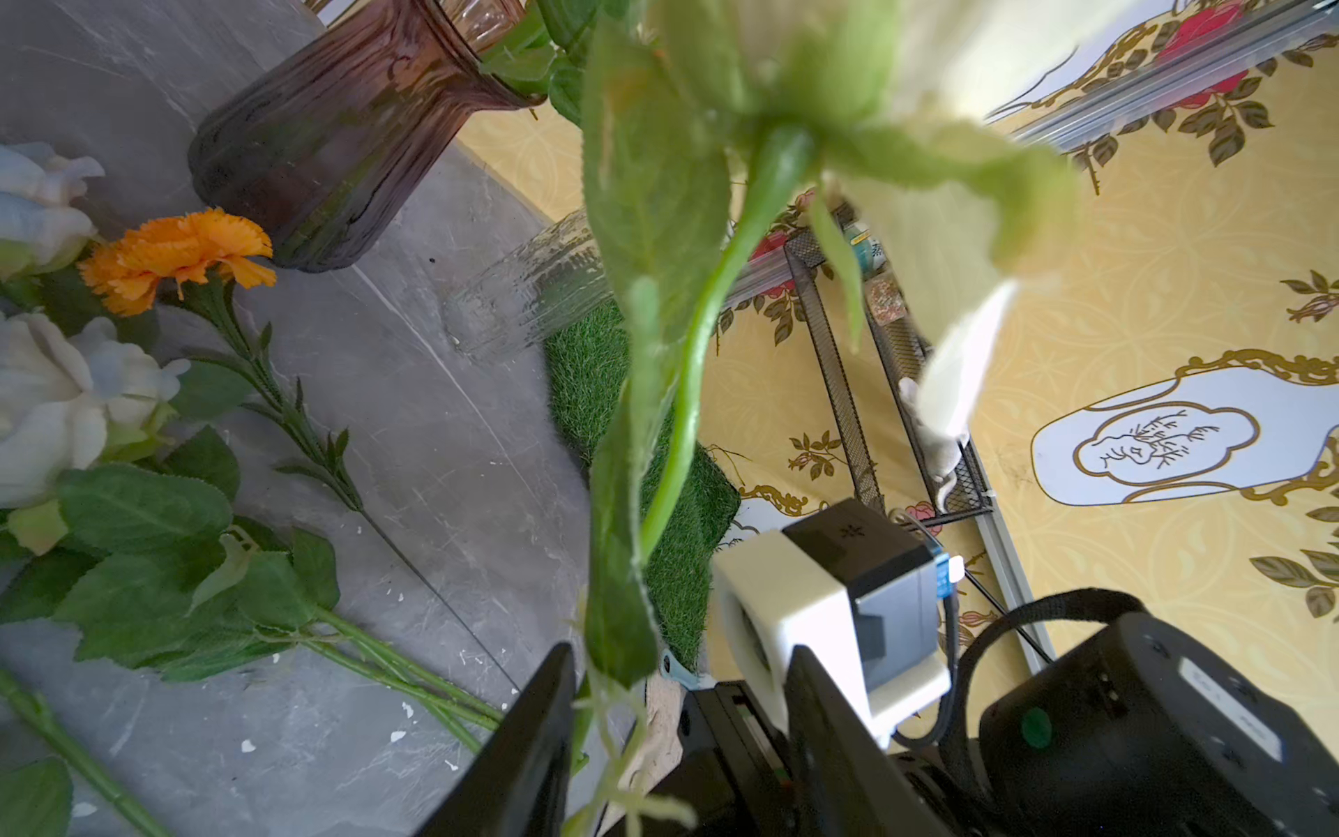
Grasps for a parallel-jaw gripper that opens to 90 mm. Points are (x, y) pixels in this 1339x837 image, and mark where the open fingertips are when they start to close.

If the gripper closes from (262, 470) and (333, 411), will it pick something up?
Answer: No

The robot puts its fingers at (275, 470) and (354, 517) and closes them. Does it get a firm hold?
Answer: No

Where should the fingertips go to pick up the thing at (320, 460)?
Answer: [[324, 421], [332, 508]]

